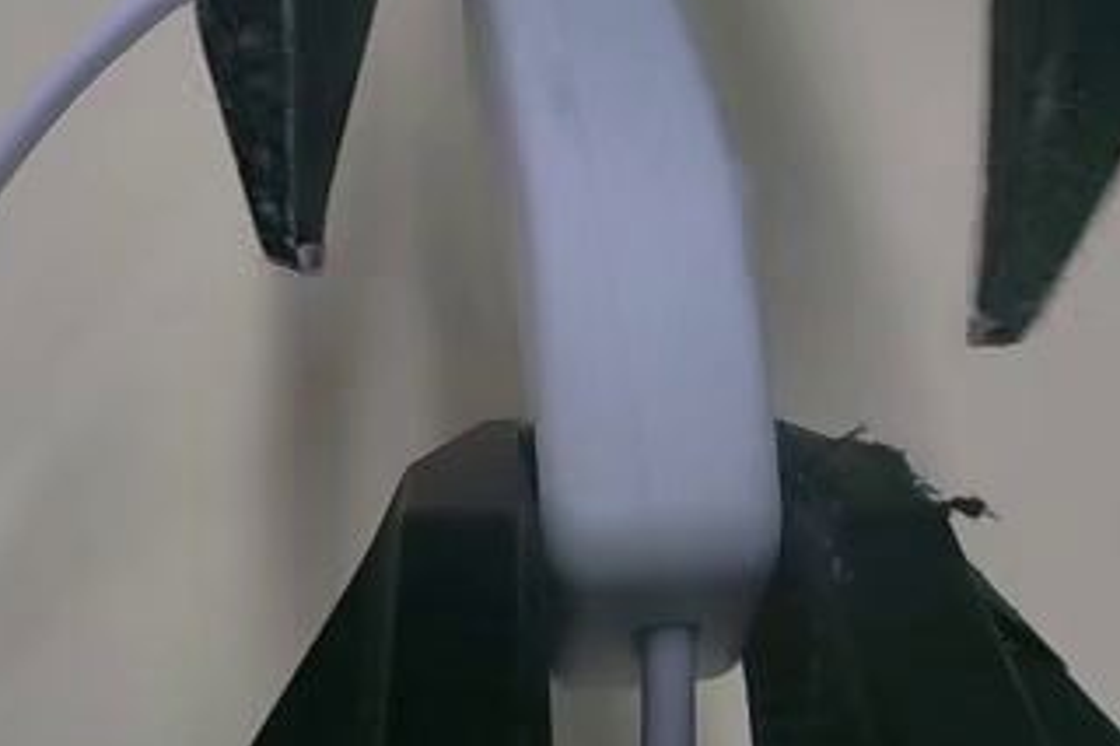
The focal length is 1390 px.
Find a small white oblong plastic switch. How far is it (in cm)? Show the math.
Position in the image: (645, 351)
Endpoints: (524, 296), (746, 265)
Apparent size = √((746 - 524)² + (296 - 265)²) = 224 px
Real size ≈ 1.3 cm
Distance = focal length · real size / apparent size = 1390 · 1.3 / 224 = 8.1 cm
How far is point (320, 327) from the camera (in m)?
0.20
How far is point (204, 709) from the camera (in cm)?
16.6
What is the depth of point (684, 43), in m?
0.09
